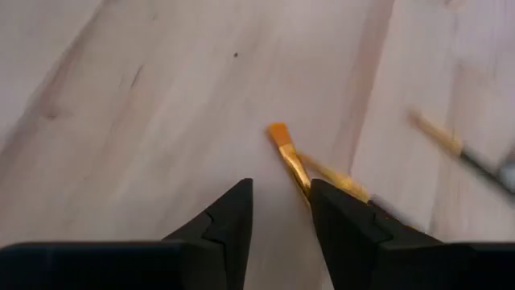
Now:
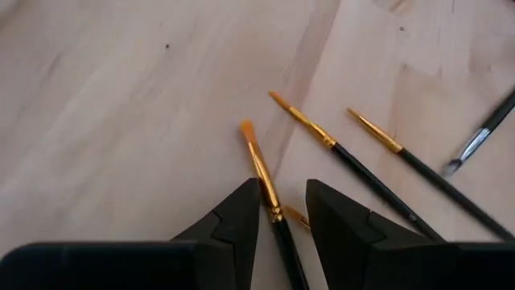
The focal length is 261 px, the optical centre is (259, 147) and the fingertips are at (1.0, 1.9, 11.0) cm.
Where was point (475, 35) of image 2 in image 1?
out of view
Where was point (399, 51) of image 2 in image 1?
[455, 50]
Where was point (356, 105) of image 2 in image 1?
[415, 106]
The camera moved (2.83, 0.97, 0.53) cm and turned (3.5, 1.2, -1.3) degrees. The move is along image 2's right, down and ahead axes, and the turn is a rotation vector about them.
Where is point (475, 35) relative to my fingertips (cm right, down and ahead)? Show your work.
Same point in image 1: out of view, so can't triangulate
Depth by eye ≈ 15.2 cm
Right of the camera ≈ 12.8 cm
Down from the camera ≈ -6.6 cm
Offset = (right, down, depth) − fingertips = (12.8, -6.6, 15.2) − (1.0, 1.9, 11.0) = (11.8, -8.5, 4.2) cm
Between the fingers? no
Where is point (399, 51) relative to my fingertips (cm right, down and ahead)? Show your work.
Same point in image 1: (455, 50)
Lens distortion: small
Without the rotation = (455, 50) rotated by (-3.5, -1.2, 1.3) degrees = (445, 73)
Shift in x = 445 − 399 = 46 px
Pixels from centre = 445 − 259 = 186 px
Depth = (focal length × move right − pixels from centre × move ahead) ÷ shift = (261 × 2.83 − 186 × 0.53) ÷ 46 = (738.63 − 98.58) ÷ 46 = 640.05 ÷ 46 = 13.9 cm
Right of the camera = (x − centre x) × depth ÷ focal length = (399 − 259) × 13.9 ÷ 261 = 7.5 cm
Down from the camera = (y − centre y) × depth ÷ focal length = (51 − 147) × 13.9 ÷ 261 = -5.1 cm
Offset = (right, down, depth) − fingertips = (7.5, -5.1, 13.9) − (1.0, 1.9, 11.0) = (6.5, -7.0, 2.9) cm
Between the fingers? no
